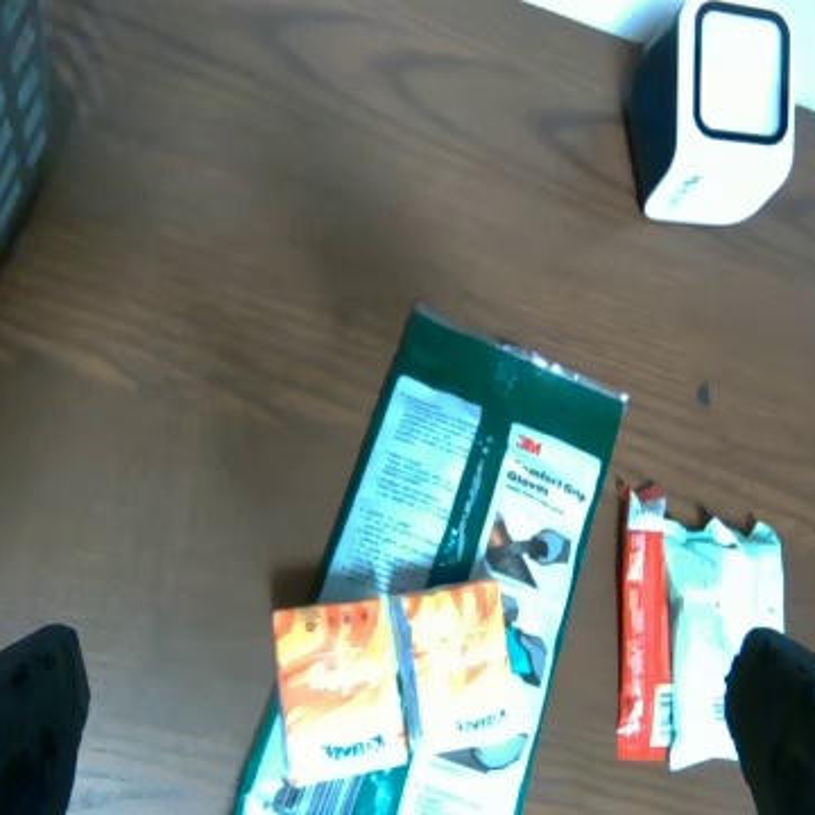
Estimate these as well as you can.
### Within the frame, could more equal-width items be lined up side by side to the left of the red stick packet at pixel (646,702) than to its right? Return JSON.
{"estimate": "yes"}

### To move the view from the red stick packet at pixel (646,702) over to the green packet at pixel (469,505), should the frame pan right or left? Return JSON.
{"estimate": "left"}

